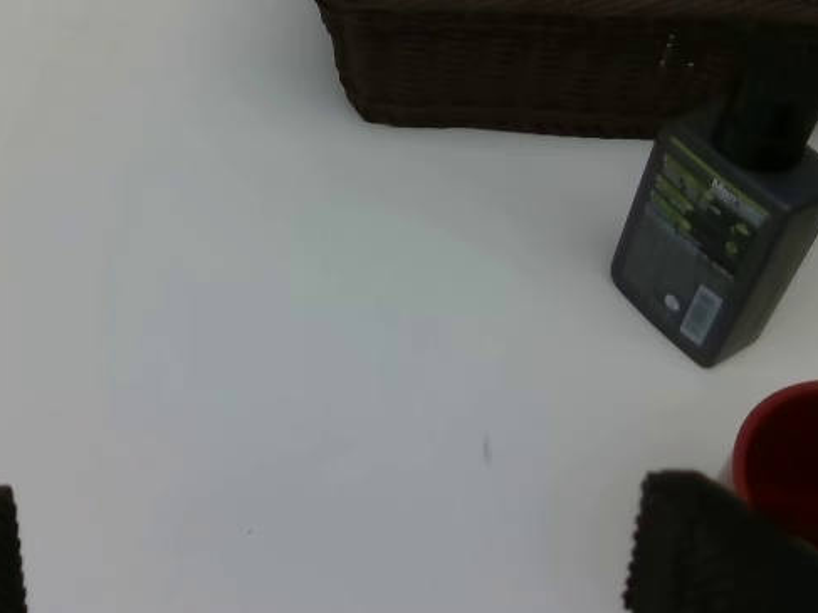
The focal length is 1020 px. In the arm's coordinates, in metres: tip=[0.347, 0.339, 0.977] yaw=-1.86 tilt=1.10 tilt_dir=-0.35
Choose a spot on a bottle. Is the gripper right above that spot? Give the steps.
Bottle: pixel (729, 212)
Going straight down, the gripper lands: below the picture
Gap right in the picture ≈ 0.183 m
Gap up in the picture ≈ 0.212 m
Picture right, in the arm's axes = (cos(yaw), sin(yaw)) = (cos(-1.86), sin(-1.86)) = (-0.285, -0.958)
Picture up, in the arm's axes = (-sin(yaw), cos(yaw)) = (0.958, -0.285)
Move = gap right × picture right + gap up × picture up = 0.183 × (-0.285, -0.958) + 0.212 × (0.958, -0.285) = (0.151, -0.236) m
New position = tip + move = (0.347, 0.339) + (0.151, -0.236) = (0.498, 0.103) m
Length of the move = √(0.151² + (-0.236)²) = 0.280 m
Lined up (within 0.02 m)? 0.280 ≥ 0.02, so no
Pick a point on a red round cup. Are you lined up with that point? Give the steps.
Red round cup: pixel (781, 444)
Going straight down, the gripper lands: below the picture
Gap right in the picture ≈ 0.191 m
Gap up in the picture ≈ 0.128 m
Picture right, in the arm's axes = (cos(yaw), sin(yaw)) = (cos(-1.86), sin(-1.86)) = (-0.285, -0.958)
Picture up, in the arm's axes = (-sin(yaw), cos(yaw)) = (0.958, -0.285)
Move = gap right × picture right + gap up × picture up = 0.191 × (-0.285, -0.958) + 0.128 × (0.958, -0.285) = (0.068, -0.219) m
New position = tip + move = (0.347, 0.339) + (0.068, -0.219) = (0.415, 0.120) m
Length of the move = √(0.068² + (-0.219)²) = 0.229 m
Lined up (within 0.02 m)? 0.229 ≥ 0.02, so no
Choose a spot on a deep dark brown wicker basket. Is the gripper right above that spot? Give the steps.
Deep dark brown wicker basket: pixel (482, 2)
Going straight down, the gripper lands: below the picture
Gap right in the picture ≈ 0.101 m
Gap up in the picture ≈ 0.331 m
Picture right, in the arm's axes = (cos(yaw), sin(yaw)) = (cos(-1.86), sin(-1.86)) = (-0.285, -0.958)
Picture up, in the arm's axes = (-sin(yaw), cos(yaw)) = (0.958, -0.285)
Move = gap right × picture right + gap up × picture up = 0.101 × (-0.285, -0.958) + 0.331 × (0.958, -0.285) = (0.288, -0.191) m
New position = tip + move = (0.347, 0.339) + (0.288, -0.191) = (0.635, 0.148) m
Length of the move = √(0.288² + (-0.191)²) = 0.346 m
Lined up (within 0.02 m)? 0.346 ≥ 0.02, so no
